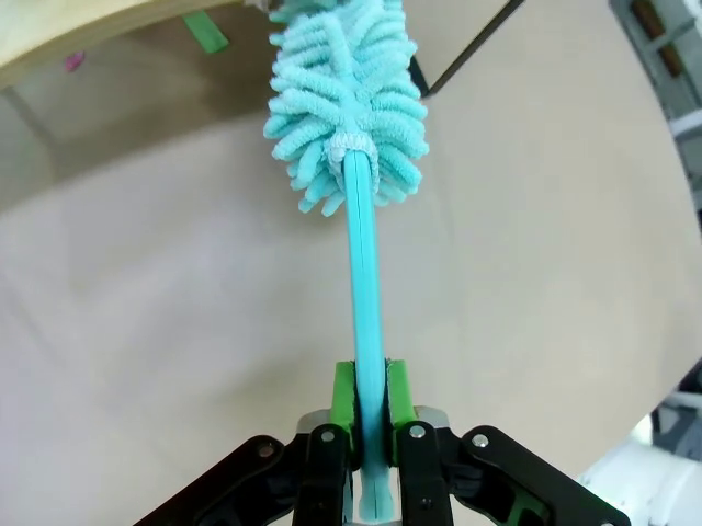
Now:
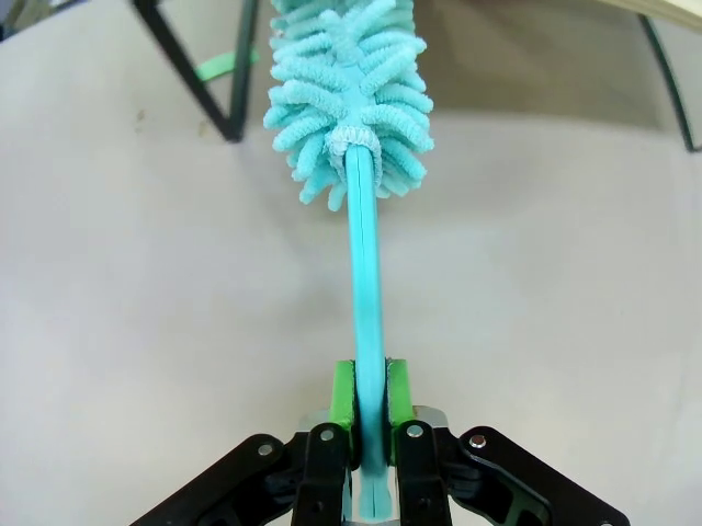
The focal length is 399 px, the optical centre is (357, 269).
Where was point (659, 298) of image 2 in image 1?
[401, 269]
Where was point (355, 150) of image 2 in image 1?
moved
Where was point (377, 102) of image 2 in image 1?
moved
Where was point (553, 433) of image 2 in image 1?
hidden
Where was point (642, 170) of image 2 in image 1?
hidden
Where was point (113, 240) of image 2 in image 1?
out of view
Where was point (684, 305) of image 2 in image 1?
[442, 266]
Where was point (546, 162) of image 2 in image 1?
[228, 170]
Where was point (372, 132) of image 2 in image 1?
moved
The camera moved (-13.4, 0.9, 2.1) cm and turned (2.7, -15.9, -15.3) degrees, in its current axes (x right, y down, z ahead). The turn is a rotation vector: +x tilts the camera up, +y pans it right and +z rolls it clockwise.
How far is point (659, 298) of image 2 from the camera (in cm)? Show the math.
In image 1: (401, 269)
Lens distortion: too large to triangulate
Depth ≈ 25.5 cm
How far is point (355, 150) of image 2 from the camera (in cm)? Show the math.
In image 1: it moved, so can't triangulate
Depth ≈ 13.2 cm
